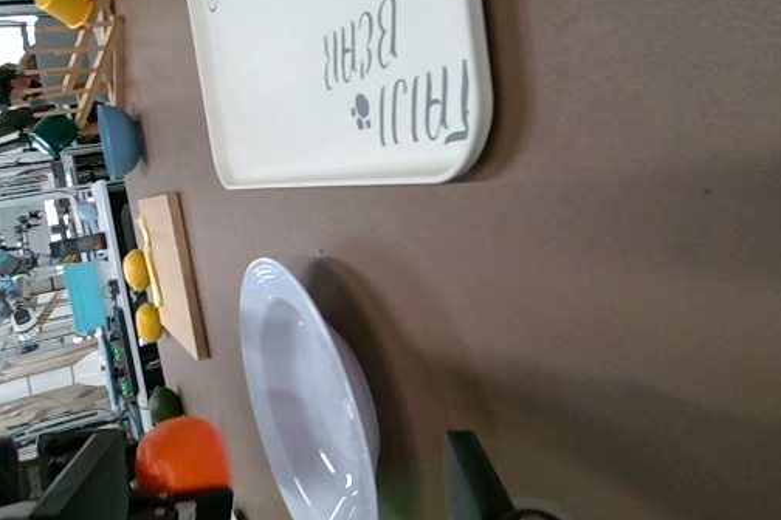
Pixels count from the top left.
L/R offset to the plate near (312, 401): 0.4 cm to the right
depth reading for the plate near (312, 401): 44.9 cm
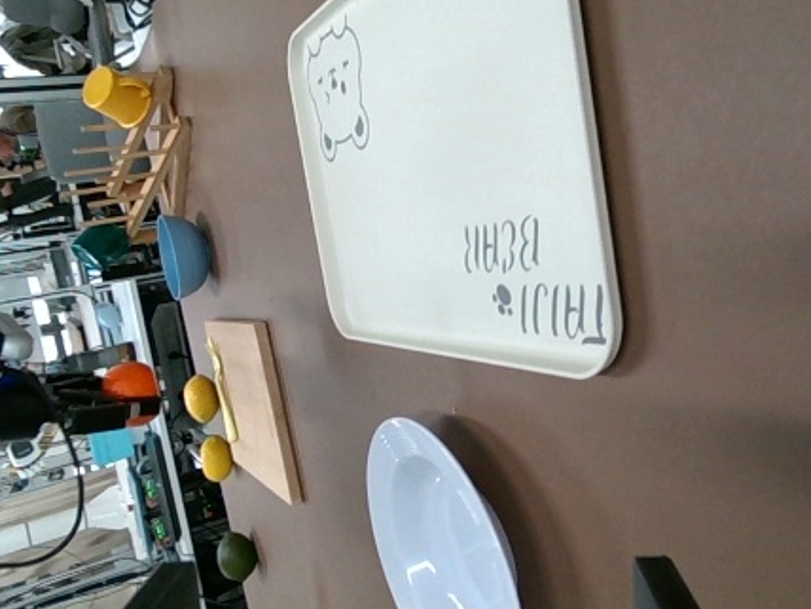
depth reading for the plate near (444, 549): 57.5 cm
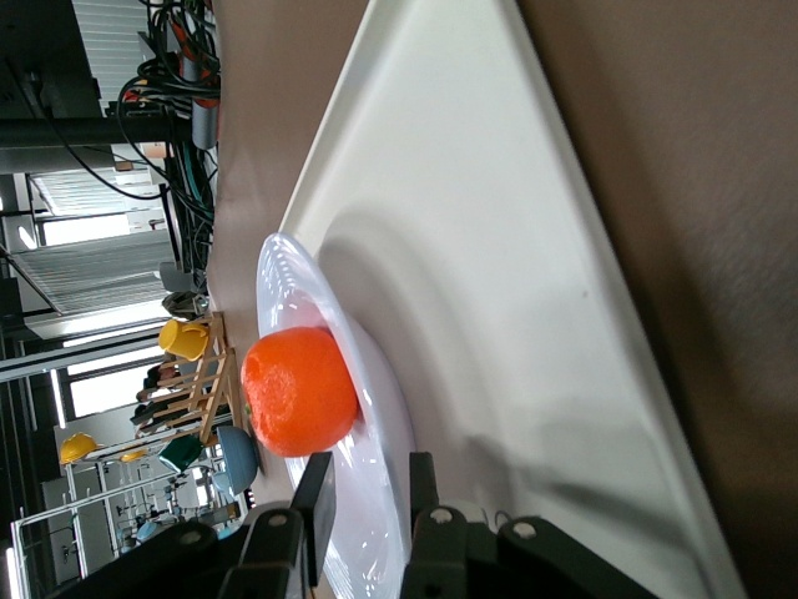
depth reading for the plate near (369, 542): 22.9 cm
